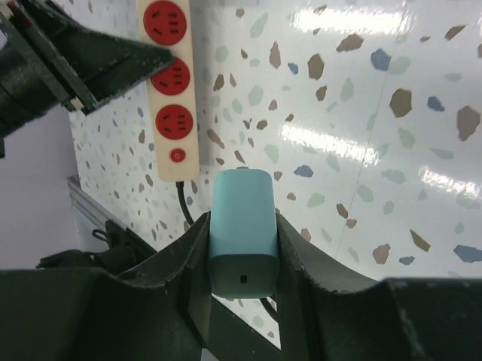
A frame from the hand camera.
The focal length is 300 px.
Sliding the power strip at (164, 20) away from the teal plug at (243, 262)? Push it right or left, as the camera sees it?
Left
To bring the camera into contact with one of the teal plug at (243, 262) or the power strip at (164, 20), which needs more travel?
The power strip
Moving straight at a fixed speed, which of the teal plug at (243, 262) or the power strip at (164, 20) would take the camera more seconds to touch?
The power strip
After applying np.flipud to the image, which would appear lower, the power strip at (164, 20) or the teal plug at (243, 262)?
The power strip
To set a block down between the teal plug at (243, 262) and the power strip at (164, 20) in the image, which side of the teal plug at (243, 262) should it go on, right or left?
Left
